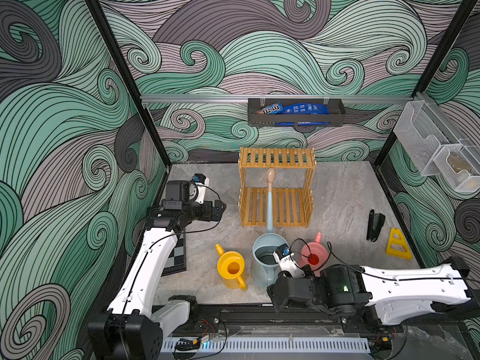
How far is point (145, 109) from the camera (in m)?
0.999
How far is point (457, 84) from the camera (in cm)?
77.2
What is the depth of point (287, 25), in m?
0.781
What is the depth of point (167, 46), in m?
0.828
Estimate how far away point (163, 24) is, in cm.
78.1
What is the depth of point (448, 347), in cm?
69.7
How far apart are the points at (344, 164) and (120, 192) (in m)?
1.088
